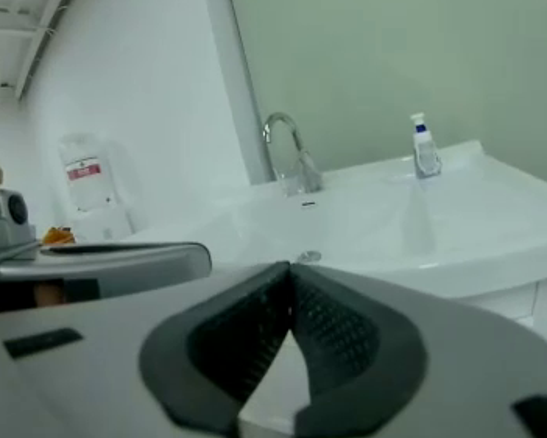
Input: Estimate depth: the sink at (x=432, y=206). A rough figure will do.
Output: Its depth is about 38cm.
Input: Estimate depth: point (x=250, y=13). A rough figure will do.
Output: Its depth is about 72cm.
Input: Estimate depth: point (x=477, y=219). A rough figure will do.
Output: Its depth is about 27cm.
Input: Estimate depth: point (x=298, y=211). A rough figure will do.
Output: Its depth is about 66cm.
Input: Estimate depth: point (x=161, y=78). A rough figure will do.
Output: Its depth is about 87cm.
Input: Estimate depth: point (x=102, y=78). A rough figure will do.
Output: Its depth is about 110cm.
